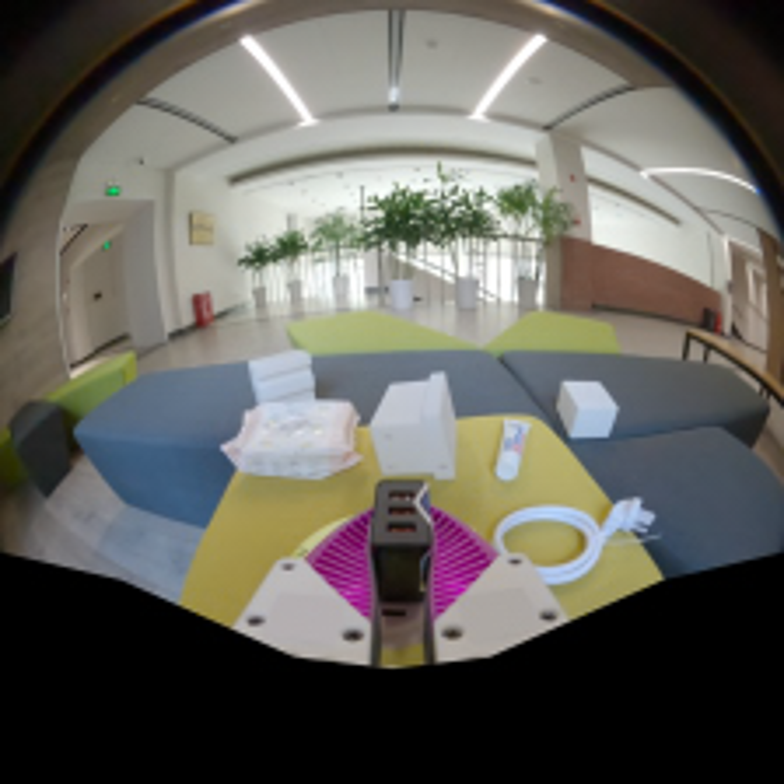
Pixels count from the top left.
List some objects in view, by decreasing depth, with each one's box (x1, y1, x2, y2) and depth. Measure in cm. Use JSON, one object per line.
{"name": "green potted plant", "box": [308, 210, 360, 298], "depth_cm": 514.4}
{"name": "green potted plant", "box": [238, 238, 280, 308], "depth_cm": 508.9}
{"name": "green potted plant", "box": [273, 228, 308, 301], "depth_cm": 508.4}
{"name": "red fire extinguisher", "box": [192, 294, 214, 326], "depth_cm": 412.5}
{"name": "green potted plant", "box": [494, 178, 574, 308], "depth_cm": 354.4}
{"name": "green potted plant", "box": [430, 164, 497, 308], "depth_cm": 349.9}
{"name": "green potted plant", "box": [360, 182, 430, 308], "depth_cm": 344.1}
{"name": "green ottoman", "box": [287, 312, 480, 357], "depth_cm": 119.9}
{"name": "green ottoman", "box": [483, 312, 620, 357], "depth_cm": 112.0}
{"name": "white box", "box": [556, 382, 620, 438], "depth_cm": 41.4}
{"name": "white tube", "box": [497, 420, 528, 480], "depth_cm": 33.3}
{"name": "white tissue pack", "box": [220, 399, 360, 480], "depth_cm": 33.0}
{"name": "white box", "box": [371, 374, 455, 480], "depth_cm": 29.4}
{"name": "white coiled cable", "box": [494, 497, 654, 584], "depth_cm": 20.1}

